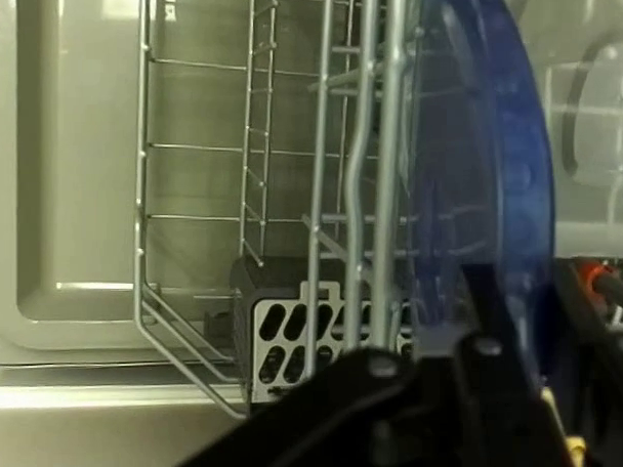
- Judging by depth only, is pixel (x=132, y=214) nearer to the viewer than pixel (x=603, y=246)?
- No.
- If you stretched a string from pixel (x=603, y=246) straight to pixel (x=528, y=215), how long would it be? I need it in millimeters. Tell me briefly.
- Somewhere around 160 mm.
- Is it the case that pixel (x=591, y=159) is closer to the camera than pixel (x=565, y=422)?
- No.
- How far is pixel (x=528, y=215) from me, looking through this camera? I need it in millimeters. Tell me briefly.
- Maybe 159 mm.
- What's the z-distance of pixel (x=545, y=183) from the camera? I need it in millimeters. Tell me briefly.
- Its depth is about 161 mm.
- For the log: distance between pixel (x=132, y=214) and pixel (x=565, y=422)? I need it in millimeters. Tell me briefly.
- 559 mm or so.
